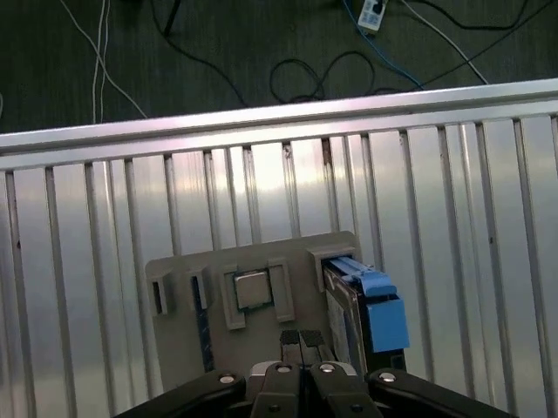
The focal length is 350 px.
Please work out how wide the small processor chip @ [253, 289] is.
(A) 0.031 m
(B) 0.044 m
(A) 0.031 m
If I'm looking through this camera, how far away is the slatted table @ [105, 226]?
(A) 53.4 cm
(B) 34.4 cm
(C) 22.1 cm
(B) 34.4 cm
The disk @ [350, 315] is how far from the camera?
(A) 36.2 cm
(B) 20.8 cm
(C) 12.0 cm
(B) 20.8 cm
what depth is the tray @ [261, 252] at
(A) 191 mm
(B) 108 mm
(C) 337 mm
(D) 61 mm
(C) 337 mm
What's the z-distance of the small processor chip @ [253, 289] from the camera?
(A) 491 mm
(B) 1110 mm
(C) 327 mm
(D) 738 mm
(C) 327 mm
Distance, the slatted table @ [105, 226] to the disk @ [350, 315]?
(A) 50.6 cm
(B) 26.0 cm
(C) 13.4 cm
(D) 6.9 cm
(B) 26.0 cm
